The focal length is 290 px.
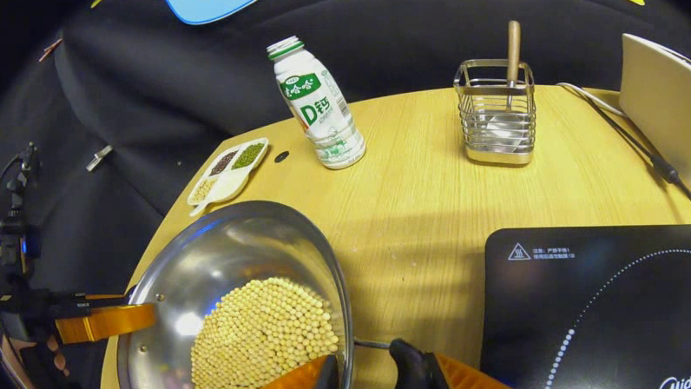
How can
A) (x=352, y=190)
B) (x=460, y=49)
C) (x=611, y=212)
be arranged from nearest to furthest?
1. (x=611, y=212)
2. (x=352, y=190)
3. (x=460, y=49)

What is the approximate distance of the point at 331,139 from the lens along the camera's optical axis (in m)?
0.336

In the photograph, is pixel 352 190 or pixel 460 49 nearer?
pixel 352 190

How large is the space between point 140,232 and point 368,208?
812 mm

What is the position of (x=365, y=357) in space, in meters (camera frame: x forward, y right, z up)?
(0.175, 0.012, -0.137)

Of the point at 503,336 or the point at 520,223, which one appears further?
the point at 520,223

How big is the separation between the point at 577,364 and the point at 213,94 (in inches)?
31.43

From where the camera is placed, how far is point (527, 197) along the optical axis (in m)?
0.219

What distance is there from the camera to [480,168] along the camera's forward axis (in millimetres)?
270

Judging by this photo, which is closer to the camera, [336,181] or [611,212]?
[611,212]

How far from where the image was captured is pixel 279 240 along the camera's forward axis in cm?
21.8

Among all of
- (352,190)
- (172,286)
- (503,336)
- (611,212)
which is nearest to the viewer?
(503,336)

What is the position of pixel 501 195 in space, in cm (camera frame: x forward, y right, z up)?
(23.4, 14.5, 0.3)

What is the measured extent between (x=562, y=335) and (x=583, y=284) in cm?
3.6

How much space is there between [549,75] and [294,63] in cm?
53.6

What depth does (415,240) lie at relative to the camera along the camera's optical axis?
9.31 inches

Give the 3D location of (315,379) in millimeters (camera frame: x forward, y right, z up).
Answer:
(101, -17, -94)

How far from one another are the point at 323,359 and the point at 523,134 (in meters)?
0.272

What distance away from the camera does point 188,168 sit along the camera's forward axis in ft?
2.632

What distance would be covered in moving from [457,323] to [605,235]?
126 mm

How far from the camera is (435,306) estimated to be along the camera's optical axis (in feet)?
0.604

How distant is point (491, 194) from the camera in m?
0.239

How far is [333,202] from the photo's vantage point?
323 millimetres
